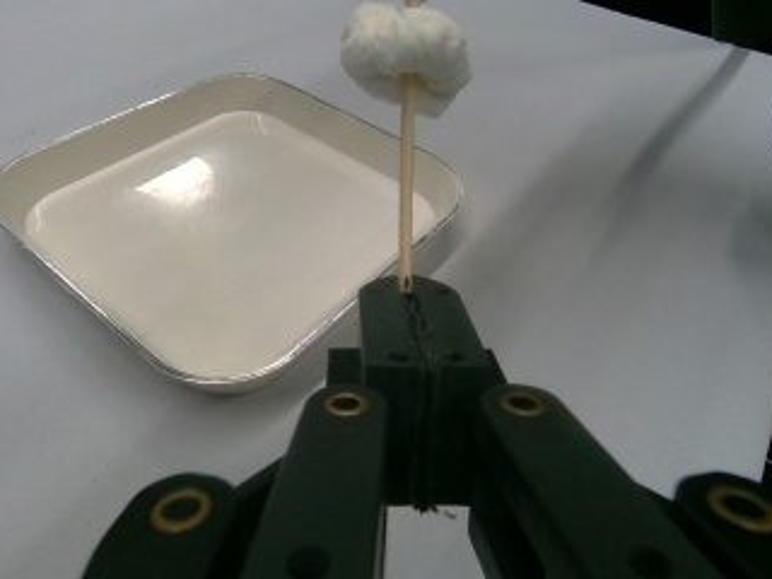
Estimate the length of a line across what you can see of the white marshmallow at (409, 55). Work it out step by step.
Real span ≈ 3.4 cm
Endpoints: (346, 33), (469, 76)
Span in pixels = √((469 − 346)² + (76 − 33)²) = 130 px
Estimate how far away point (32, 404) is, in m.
0.16
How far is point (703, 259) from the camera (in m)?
0.23
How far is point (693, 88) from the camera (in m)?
0.35
